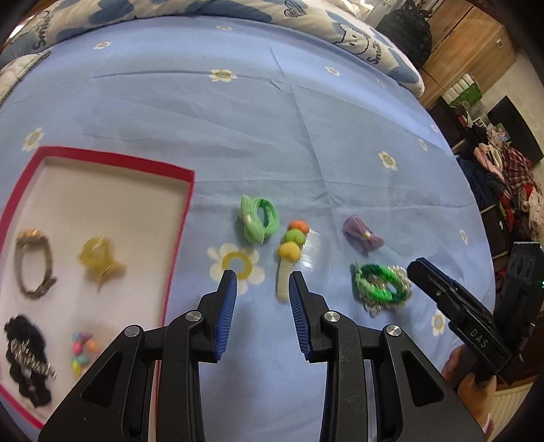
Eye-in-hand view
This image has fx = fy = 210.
camera-to-point column 210, row 257 distance:
17 centimetres.
camera-to-point column 429, row 239 distance:
29 centimetres.
depth of point column 411, row 256:
26 centimetres.
point column 322, row 220 or point column 303, row 114 farther away:
Point column 303, row 114.
point column 279, row 105 depth from viewpoint:
28 centimetres.
depth at point column 170, row 68:
25 centimetres.
